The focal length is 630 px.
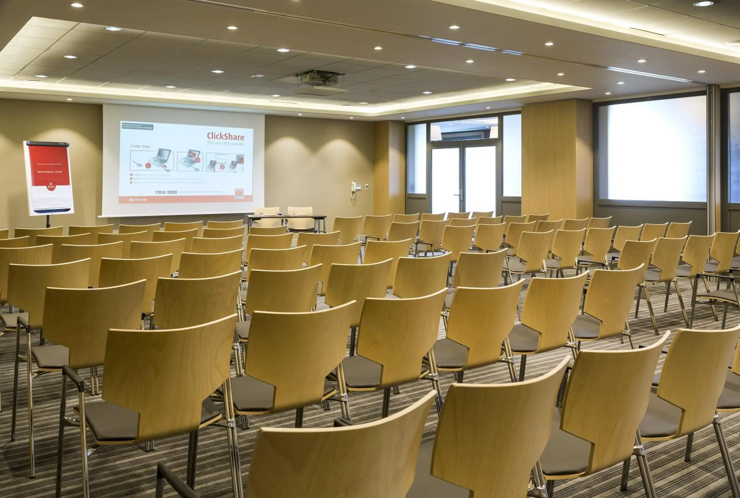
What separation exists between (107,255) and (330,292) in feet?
7.69

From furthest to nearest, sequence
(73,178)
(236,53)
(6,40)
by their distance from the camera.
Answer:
(73,178), (236,53), (6,40)

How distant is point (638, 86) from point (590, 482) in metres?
9.63

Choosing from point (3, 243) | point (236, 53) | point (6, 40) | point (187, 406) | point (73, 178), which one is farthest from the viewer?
point (73, 178)

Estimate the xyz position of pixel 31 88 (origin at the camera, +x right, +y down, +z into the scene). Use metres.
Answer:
(-6.14, -2.92, 11.41)

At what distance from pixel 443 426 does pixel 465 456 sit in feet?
0.39

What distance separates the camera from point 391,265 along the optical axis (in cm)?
512

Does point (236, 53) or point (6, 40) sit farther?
point (236, 53)

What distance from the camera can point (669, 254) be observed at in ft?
19.7

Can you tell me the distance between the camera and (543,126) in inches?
519

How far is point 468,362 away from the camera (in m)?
3.35

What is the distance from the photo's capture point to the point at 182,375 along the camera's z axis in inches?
91.9

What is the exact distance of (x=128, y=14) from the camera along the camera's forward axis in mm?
6215

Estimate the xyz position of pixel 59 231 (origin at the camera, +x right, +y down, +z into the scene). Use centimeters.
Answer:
(-355, -20, 719)

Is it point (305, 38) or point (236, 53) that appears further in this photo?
point (236, 53)

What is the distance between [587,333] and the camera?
400 centimetres

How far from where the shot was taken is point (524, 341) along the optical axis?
3.71 meters

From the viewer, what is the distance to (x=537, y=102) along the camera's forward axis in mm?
13141

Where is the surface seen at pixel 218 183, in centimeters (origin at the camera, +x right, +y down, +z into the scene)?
(-343, -148, 1423)

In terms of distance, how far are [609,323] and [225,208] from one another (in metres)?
11.6

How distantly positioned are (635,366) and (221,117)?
1318 centimetres

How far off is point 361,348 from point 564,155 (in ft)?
35.3

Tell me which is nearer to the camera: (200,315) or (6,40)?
(200,315)
